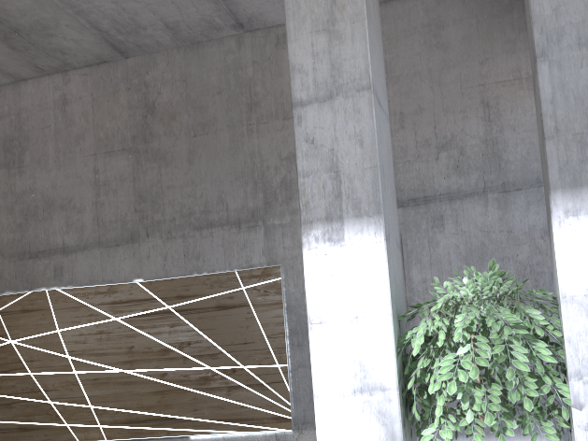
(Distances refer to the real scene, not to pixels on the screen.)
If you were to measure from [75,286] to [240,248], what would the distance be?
5.87ft

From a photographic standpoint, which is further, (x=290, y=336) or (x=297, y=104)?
(x=290, y=336)

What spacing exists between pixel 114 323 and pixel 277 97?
2.66 metres

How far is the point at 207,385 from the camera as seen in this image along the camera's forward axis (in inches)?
296

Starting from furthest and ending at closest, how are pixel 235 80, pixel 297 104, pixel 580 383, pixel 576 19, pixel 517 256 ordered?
pixel 235 80, pixel 517 256, pixel 297 104, pixel 576 19, pixel 580 383

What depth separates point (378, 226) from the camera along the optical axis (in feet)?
12.9

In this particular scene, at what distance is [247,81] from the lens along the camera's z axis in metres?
8.03

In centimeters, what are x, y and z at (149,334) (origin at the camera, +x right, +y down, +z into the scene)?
(-139, 108, 774)

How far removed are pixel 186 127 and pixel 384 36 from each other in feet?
6.70

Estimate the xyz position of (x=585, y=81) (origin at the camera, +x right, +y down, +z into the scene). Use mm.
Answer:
(1283, -601, 3799)

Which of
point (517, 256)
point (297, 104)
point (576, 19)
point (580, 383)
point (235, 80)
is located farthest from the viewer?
point (235, 80)

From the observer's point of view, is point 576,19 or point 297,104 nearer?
point 576,19

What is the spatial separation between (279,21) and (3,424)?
4.78 meters

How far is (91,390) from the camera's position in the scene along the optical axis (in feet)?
25.3

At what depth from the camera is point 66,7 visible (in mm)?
7332

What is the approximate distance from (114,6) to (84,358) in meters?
3.24

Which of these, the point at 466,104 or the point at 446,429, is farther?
the point at 466,104

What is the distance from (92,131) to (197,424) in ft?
10.4

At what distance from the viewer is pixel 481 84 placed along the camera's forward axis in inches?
292

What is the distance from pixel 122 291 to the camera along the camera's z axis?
25.9 ft

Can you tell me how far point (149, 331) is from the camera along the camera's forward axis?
305 inches

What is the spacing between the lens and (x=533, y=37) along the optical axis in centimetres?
390

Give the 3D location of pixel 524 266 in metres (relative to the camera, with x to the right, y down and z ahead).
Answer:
(1.94, 0.40, 7.02)
